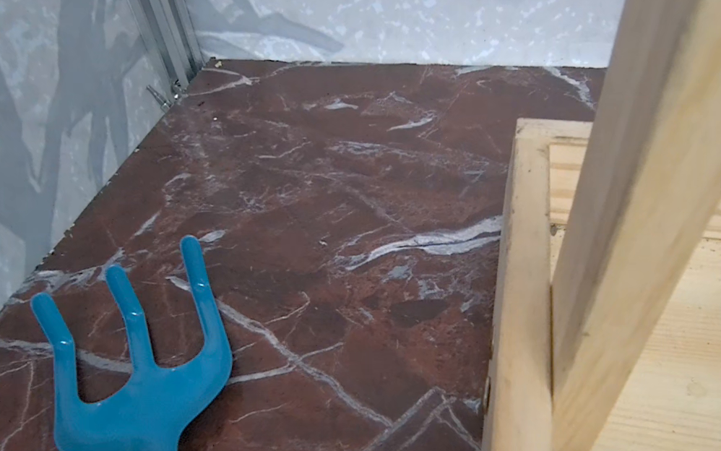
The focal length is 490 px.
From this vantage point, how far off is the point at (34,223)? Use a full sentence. Seen from the camera, the point at (34,223) lies at a depth of 33.9cm.
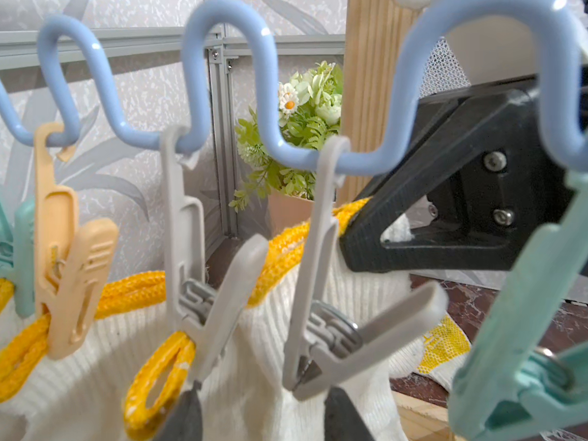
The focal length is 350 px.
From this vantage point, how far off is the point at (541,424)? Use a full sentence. Seen from the camera, the point at (541,424) lies at a depth of 9.0cm.
